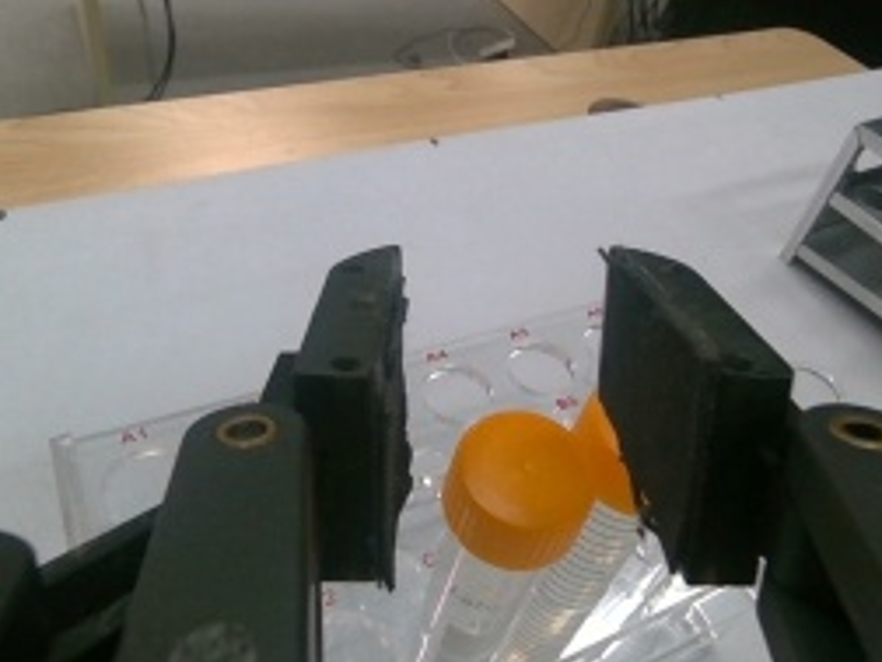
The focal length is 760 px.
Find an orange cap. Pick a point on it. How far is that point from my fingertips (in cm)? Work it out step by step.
Where the fingertips would meet: at (494, 315), depth ≈ 11.2 cm
Orange cap: at (516, 488), depth ≈ 10.5 cm
Forward = object depth − fingertip depth = 10.5 − 11.2 = -0.7 cm
Right of the fingertips ≈ 0.3 cm
Down from the fingertips ≈ 2.4 cm
Straight-line distance = √(forward² + right² + down²) = √((-0.7)² + 0.3² + 2.4²) = 2.5 cm
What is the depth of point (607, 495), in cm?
10.2
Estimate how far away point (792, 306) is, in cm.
33.3
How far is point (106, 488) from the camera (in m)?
0.152
